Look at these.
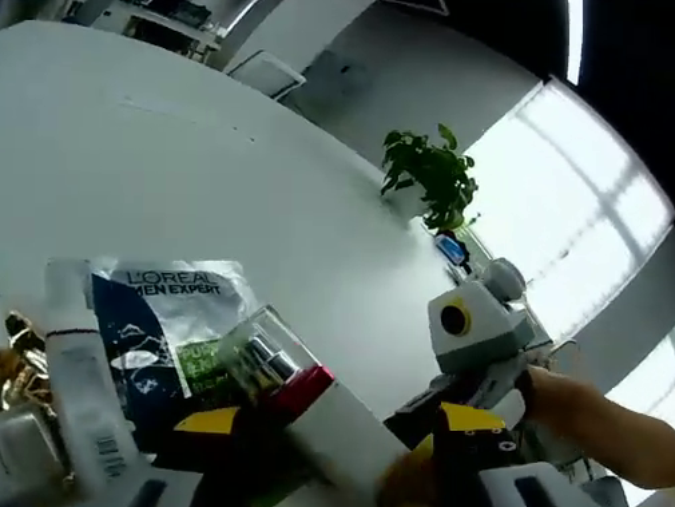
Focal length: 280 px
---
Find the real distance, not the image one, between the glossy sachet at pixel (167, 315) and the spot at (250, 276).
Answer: 8.6 centimetres
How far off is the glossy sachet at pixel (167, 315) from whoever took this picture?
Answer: 13.4 centimetres
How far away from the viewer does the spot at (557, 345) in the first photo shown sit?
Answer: 163.1 centimetres
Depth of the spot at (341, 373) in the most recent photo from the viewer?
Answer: 20.7 centimetres
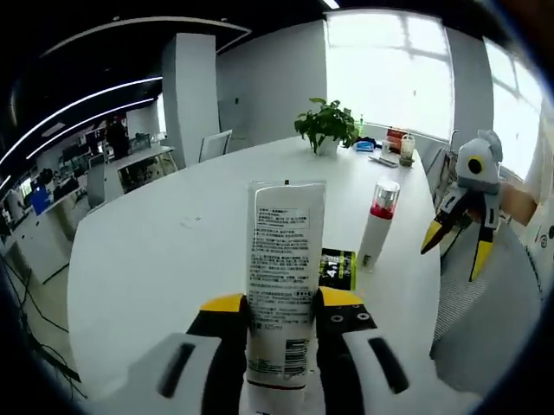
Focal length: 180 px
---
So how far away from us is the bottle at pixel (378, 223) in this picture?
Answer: 24.4 centimetres
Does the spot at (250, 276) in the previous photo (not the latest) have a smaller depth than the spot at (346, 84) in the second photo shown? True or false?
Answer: True
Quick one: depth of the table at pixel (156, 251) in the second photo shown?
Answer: 35.0 centimetres
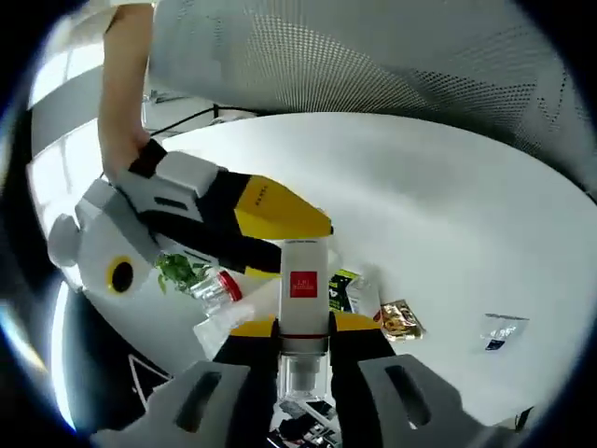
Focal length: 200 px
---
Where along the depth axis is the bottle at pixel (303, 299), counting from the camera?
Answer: 10.2 centimetres
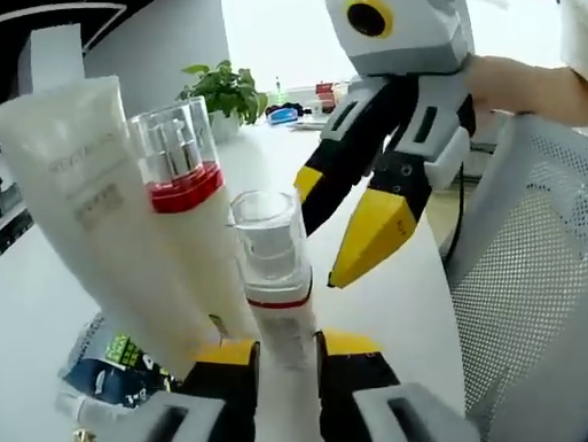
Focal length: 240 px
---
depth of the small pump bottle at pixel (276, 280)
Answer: 8.9 centimetres
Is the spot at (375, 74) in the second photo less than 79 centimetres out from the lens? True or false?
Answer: False
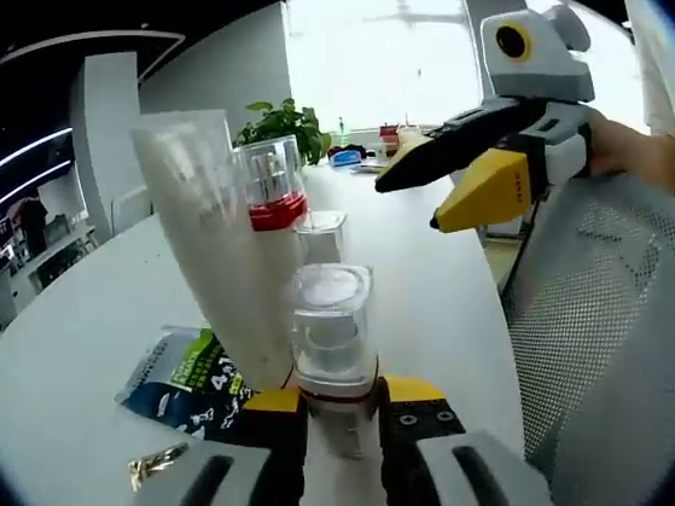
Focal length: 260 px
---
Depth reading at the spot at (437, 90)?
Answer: 180.2 centimetres
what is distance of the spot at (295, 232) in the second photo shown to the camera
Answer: 11.5 centimetres
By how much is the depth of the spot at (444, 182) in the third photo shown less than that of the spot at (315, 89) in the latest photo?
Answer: 195.3 centimetres
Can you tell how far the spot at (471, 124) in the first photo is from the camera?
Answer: 217.7 centimetres
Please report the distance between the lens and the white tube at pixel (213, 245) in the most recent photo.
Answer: 9.2 centimetres
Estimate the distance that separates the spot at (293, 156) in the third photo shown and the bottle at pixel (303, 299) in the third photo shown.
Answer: 18.2 centimetres
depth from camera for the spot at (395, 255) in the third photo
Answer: 18.1 centimetres
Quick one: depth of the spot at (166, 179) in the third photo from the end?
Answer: 7.8 centimetres
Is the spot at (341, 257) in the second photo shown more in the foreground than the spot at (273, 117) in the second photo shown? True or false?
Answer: True
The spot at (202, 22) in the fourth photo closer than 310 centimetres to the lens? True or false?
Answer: True
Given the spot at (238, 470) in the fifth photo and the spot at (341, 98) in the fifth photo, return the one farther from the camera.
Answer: The spot at (341, 98) in the fifth photo
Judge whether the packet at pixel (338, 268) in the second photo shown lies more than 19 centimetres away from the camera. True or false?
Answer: True
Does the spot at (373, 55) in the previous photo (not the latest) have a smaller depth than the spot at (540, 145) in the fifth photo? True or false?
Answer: False
